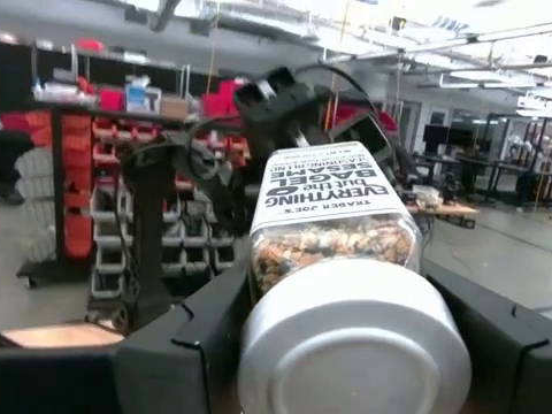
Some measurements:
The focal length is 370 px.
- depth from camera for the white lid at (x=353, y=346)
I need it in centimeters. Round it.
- 7 centimeters
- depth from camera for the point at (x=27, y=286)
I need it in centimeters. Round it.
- 246 centimeters
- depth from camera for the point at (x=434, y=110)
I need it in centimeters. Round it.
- 571 centimeters
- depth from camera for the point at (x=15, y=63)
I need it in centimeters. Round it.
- 369 centimeters
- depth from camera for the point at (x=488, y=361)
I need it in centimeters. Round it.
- 7 centimeters
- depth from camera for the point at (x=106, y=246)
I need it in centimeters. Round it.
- 219 centimeters
